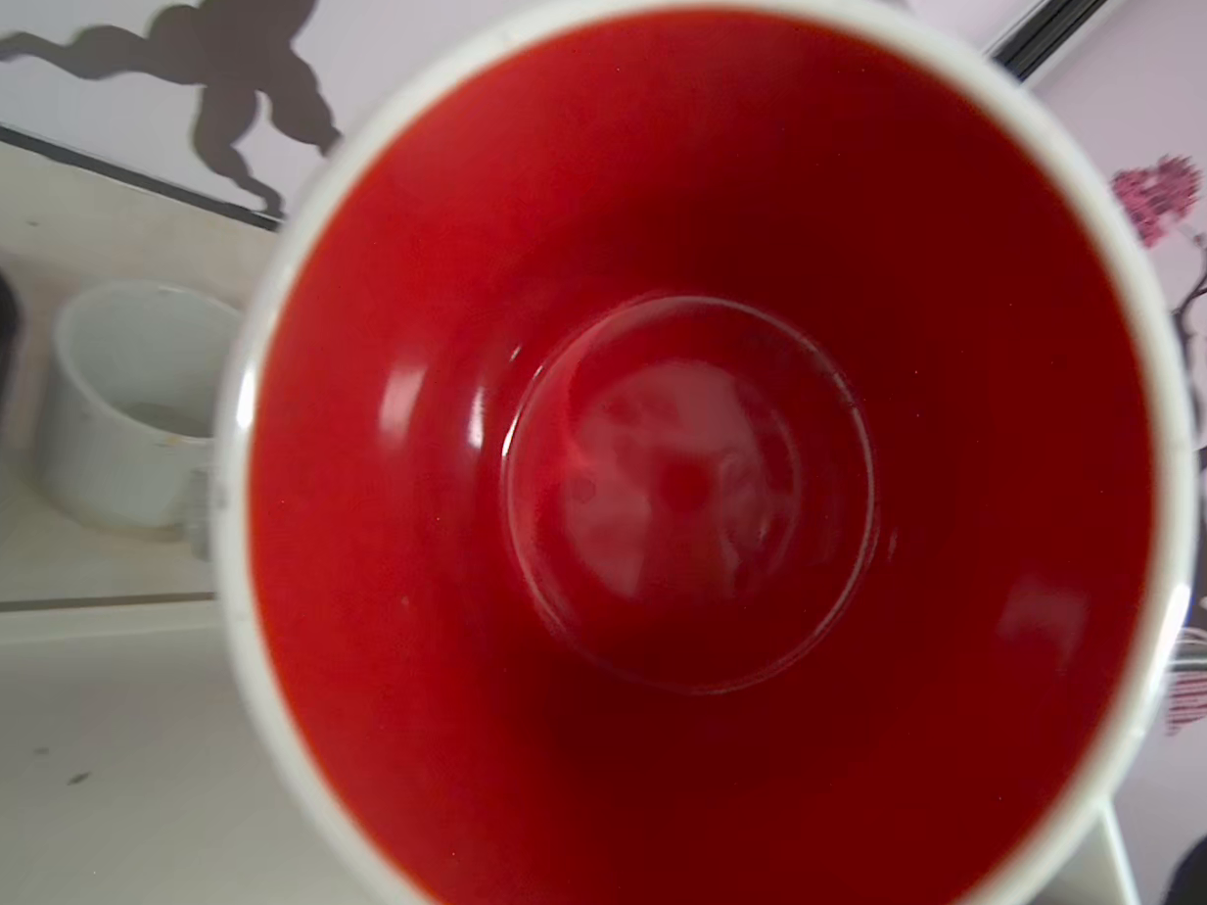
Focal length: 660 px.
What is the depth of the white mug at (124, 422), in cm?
30.0
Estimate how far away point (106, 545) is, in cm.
32.9
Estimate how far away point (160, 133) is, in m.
0.471
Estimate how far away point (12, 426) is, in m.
0.328
